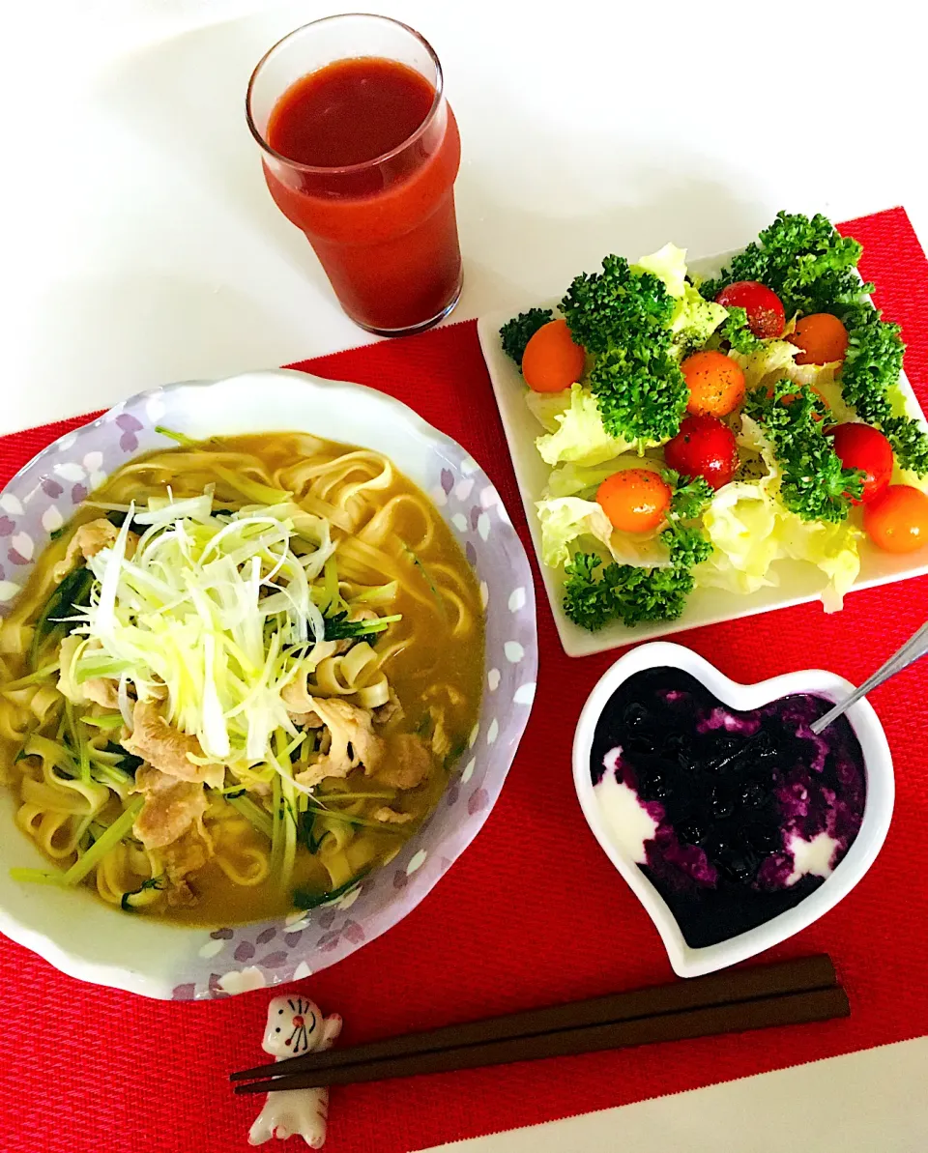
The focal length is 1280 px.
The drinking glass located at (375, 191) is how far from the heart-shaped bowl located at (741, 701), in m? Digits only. 0.22
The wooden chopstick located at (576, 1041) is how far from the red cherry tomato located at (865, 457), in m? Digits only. 0.24
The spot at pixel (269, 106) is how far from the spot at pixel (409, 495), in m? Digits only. 0.15
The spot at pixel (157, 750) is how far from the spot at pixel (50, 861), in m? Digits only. 0.06
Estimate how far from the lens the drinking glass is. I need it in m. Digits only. 0.44
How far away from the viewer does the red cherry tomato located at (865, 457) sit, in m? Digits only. 0.48
